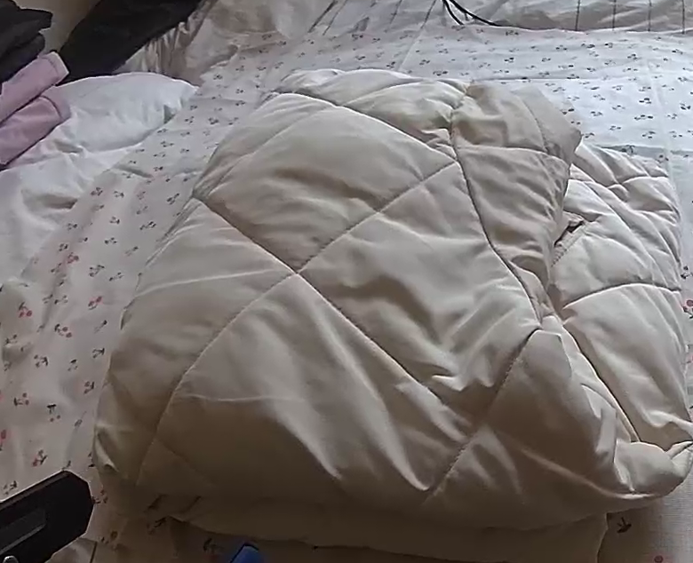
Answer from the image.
The straight-line distance between the spot at pixel (106,306) and the jacket at (397,339) is 34.5 centimeters.
The straight-line distance between the spot at pixel (427,251) and the spot at pixel (602,218) is 13.9 centimeters.
The straight-line distance between the spot at pixel (26,229) and the spot at pixel (187,392) is 43.1 centimeters.
The straight-line distance between the spot at pixel (160,295) and the spot at pixel (430,75) is 53.5 centimeters.
The jacket at (397,339) appears at a camera distance of 20.6 centimeters.
